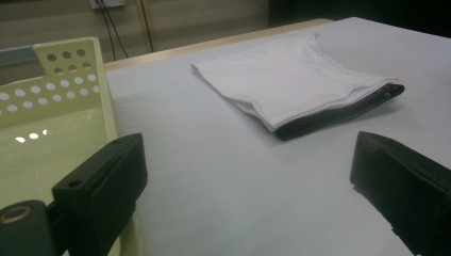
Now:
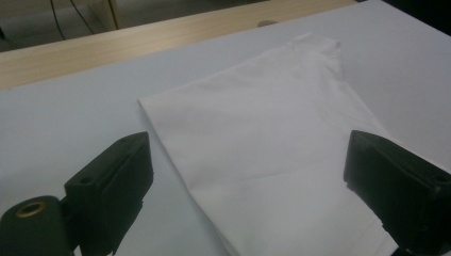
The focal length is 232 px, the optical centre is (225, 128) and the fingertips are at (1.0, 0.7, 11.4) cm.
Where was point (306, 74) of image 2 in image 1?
[295, 50]
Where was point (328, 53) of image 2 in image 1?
[309, 39]
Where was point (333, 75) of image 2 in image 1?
[313, 49]
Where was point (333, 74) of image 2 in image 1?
[313, 48]
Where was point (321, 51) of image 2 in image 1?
[304, 39]
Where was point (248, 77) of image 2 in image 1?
[257, 54]
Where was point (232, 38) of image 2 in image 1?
[246, 40]
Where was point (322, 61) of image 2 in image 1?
[305, 43]
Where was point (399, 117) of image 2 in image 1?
[364, 67]
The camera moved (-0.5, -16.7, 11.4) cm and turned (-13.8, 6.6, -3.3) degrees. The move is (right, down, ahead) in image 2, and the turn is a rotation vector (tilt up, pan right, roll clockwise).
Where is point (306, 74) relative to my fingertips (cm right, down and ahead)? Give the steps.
Same point in image 1: (295, 50)
Lens distortion: small
With the camera's turn undone = (295, 50) rotated by (13.8, -6.6, 3.3) degrees = (279, -11)
Disparity in y = -11 − 74 = -85 px
Pixels from centre = -11 − 128 = -139 px
Depth = (focal length × move down − pixels from centre × move ahead) ÷ disparity = (232 × (-16.7) − (-139) × 11.4) ÷ (-85) = (-3874.4 − (-1584.6)) ÷ (-85) = -2289.8 ÷ (-85) = 26.9 cm
Right of the camera = (x − centre x) × depth ÷ focal length = (306 − 225) × 26.9 ÷ 232 = 9.4 cm
Down from the camera = (y − centre y) × depth ÷ focal length = (74 − 128) × 26.9 ÷ 232 = -6.3 cm
From the fingertips = (right, down, depth) − fingertips = (9.4, -6.3, 26.9) − (1.0, 0.7, 11.4) = (8.4, -7.0, 15.5) cm
Would closing now pinch that exact spot? no
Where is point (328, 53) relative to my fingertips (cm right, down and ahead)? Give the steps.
Same point in image 1: (309, 39)
Lens distortion: small
With the camera's turn undone = (309, 39) rotated by (13.8, -6.6, 3.3) degrees = (296, -23)
Disparity in y = -23 − 53 = -76 px
Pixels from centre = -23 − 128 = -151 px
Depth = (focal length × move down − pixels from centre × move ahead) ÷ disparity = (232 × (-16.7) − (-151) × 11.4) ÷ (-76) = (-3874.4 − (-1721.4)) ÷ (-76) = -2153 ÷ (-76) = 28.3 cm
Right of the camera = (x − centre x) × depth ÷ focal length = (328 − 225) × 28.3 ÷ 232 = 12.6 cm
Down from the camera = (y − centre y) × depth ÷ focal length = (53 − 128) × 28.3 ÷ 232 = -9.1 cm
From the fingertips = (right, down, depth) − fingertips = (12.6, -9.1, 28.3) − (1.0, 0.7, 11.4) = (11.6, -9.8, 16.9) cm
Would closing now pinch that exact spot? no
